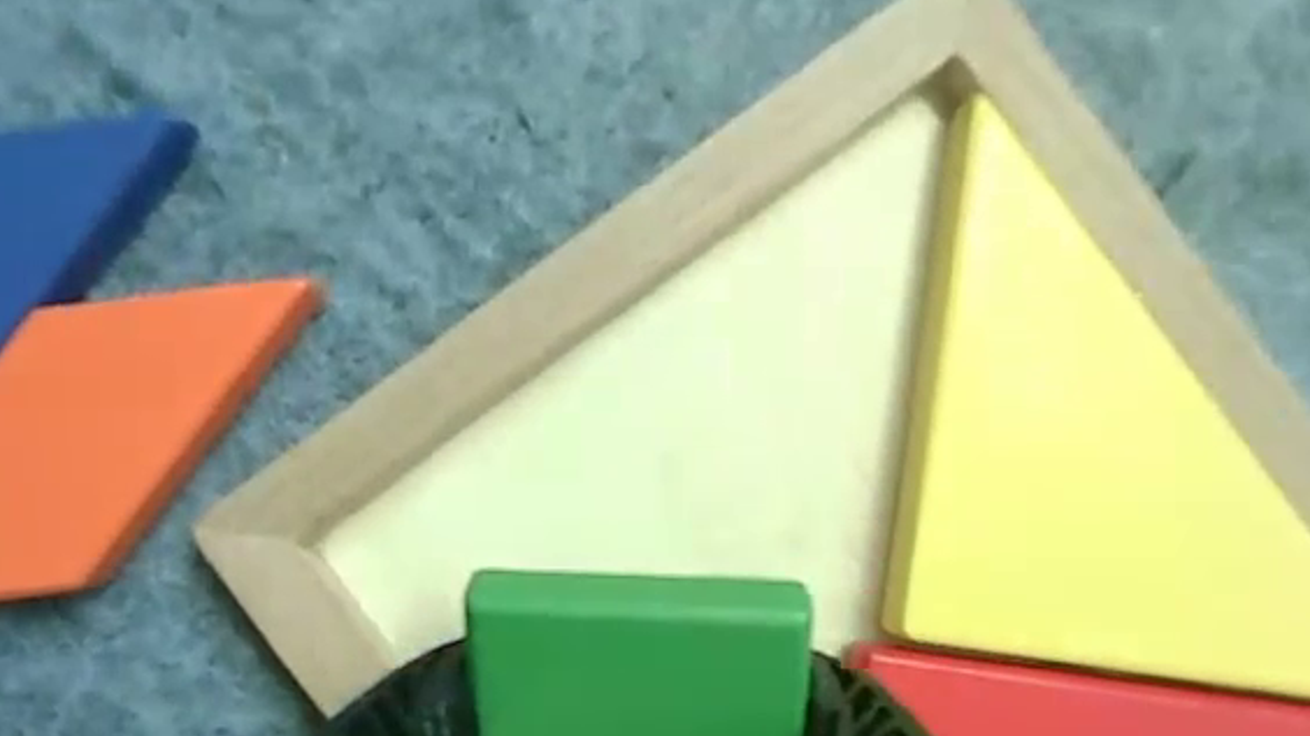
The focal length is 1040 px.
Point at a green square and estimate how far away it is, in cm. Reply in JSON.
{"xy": [639, 727], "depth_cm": 11.3}
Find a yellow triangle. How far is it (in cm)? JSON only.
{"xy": [1090, 458], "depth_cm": 13.0}
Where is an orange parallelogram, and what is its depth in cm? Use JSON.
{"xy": [84, 449], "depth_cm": 12.8}
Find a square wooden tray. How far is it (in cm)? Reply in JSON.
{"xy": [607, 251], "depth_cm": 13.1}
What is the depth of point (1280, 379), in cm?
13.2
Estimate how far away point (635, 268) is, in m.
0.13
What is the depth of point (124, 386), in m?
0.13
